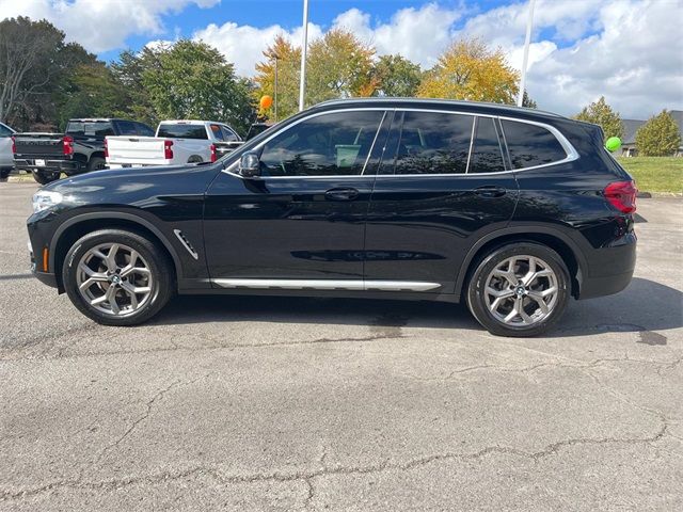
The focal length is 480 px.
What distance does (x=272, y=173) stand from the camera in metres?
3.85

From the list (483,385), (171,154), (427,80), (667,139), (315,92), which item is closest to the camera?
(483,385)

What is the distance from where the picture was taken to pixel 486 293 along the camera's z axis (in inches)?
157

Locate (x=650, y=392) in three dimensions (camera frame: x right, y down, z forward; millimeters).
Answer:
(2106, 928, 3240)

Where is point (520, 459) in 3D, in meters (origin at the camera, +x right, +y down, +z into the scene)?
(0.94, 1.06, 2.49)

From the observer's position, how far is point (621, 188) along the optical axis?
3.84 m

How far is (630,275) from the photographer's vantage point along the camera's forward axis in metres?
4.08

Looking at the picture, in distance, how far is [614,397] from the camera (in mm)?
3146

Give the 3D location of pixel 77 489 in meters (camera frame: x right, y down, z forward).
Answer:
(-1.21, 1.07, 2.17)

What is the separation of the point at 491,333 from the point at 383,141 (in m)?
1.88

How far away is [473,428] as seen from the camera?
2.75m

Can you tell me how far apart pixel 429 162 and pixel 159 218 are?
7.32 ft

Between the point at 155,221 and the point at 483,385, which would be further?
the point at 155,221

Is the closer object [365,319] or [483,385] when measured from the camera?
[483,385]

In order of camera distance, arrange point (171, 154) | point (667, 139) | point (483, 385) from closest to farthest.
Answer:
1. point (483, 385)
2. point (171, 154)
3. point (667, 139)

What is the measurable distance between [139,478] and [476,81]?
42779mm

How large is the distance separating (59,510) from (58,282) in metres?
2.40

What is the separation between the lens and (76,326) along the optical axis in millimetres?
3996

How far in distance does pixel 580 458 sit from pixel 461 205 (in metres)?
1.99

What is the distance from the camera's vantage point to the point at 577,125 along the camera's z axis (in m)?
4.01

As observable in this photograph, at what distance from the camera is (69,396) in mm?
2941

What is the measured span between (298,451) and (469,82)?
42392mm

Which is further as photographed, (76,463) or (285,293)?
(285,293)
